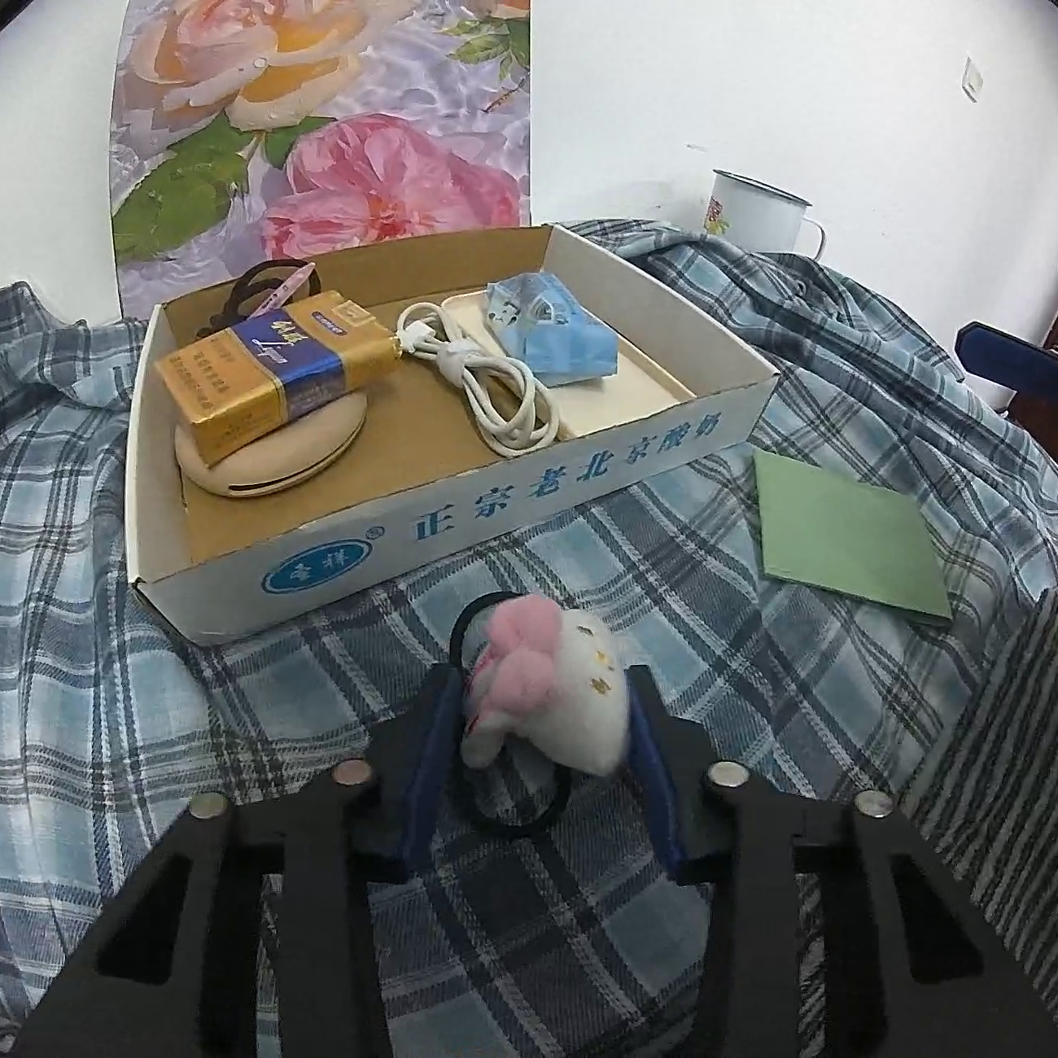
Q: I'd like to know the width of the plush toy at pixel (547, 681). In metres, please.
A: 0.035
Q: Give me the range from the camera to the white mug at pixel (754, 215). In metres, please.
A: 0.364
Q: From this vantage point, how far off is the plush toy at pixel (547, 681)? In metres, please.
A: 0.101
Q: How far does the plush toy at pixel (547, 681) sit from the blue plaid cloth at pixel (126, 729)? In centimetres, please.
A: 11.7
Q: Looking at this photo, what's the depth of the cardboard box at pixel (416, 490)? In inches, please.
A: 4.8
